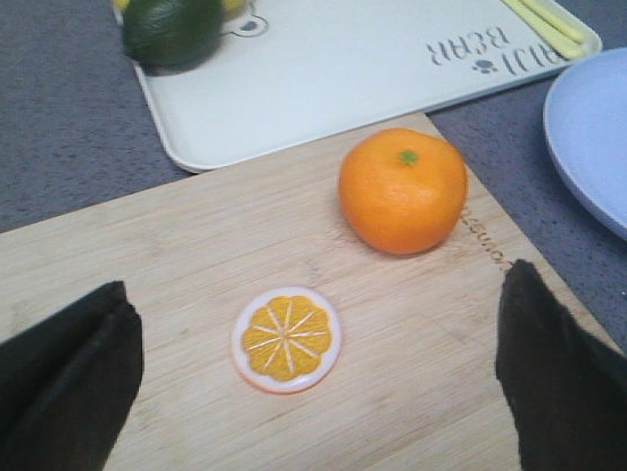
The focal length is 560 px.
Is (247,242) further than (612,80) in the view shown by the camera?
No

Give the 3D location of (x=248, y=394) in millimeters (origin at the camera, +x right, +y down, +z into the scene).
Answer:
(-32, 78, 281)

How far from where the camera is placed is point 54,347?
0.081m

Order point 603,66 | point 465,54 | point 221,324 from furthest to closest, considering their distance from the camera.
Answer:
point 465,54 > point 603,66 > point 221,324

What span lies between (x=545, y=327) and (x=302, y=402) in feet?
0.668

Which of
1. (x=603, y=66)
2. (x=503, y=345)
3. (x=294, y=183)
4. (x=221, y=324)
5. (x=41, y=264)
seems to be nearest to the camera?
(x=503, y=345)

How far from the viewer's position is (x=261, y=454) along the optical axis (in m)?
0.264

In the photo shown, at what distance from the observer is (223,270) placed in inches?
12.77

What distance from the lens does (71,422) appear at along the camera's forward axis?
0.270 ft

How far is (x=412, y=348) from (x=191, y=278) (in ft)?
0.421

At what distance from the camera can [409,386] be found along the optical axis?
0.284 m

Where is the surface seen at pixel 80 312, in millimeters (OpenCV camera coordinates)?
(-37, 12, 90)

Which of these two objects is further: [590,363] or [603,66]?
[603,66]

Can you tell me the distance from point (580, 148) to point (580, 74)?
6.5 cm

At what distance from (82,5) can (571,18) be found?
0.447m

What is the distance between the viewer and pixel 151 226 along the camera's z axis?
0.342 m

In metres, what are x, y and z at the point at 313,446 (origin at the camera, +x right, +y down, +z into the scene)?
(0.000, 0.098, 0.267)

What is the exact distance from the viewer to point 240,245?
33.5 cm

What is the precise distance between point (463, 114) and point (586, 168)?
99mm

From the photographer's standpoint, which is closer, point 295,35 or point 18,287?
point 18,287

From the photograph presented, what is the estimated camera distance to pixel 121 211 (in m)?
0.348

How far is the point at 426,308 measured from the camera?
31.0 centimetres
